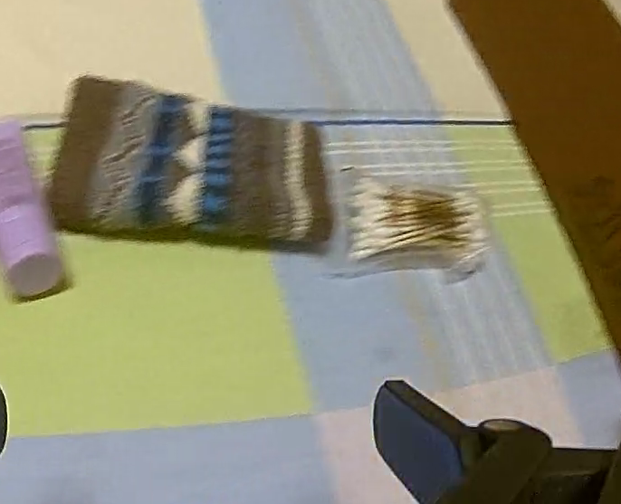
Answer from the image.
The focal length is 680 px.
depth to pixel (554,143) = 16.2 in
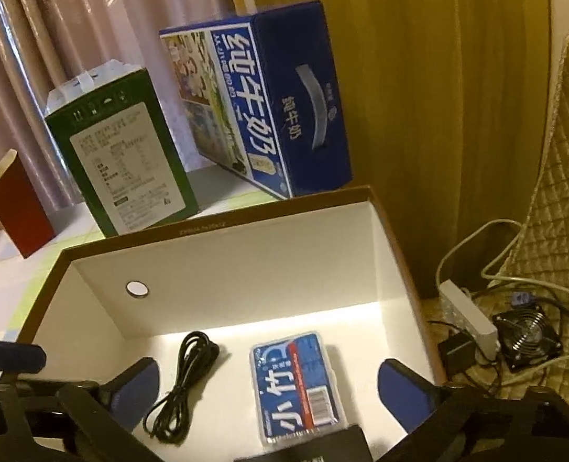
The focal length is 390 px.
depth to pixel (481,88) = 22.3 in
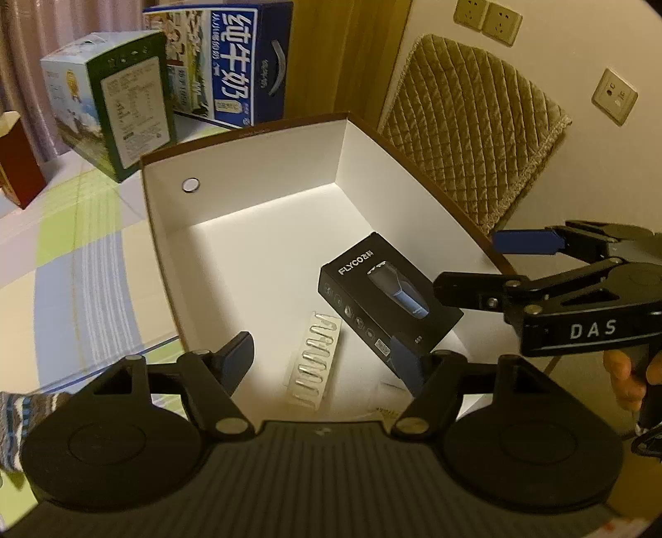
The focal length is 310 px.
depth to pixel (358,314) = 10.8 in
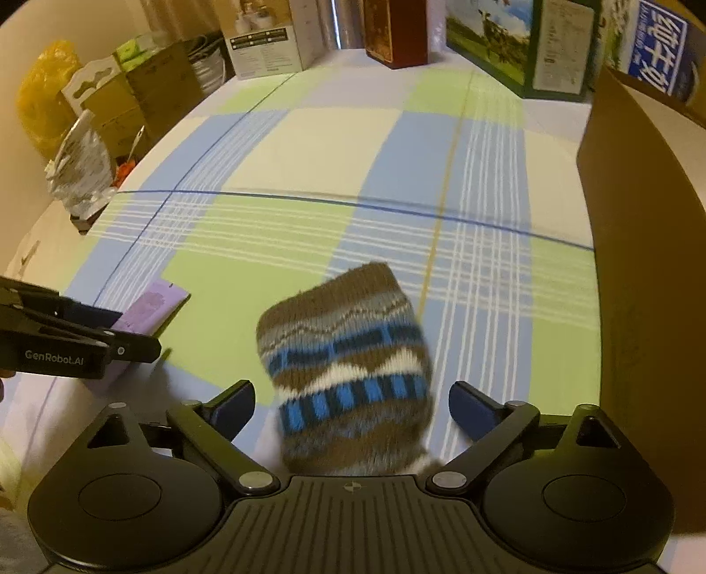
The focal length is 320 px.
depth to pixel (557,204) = 9.4 in
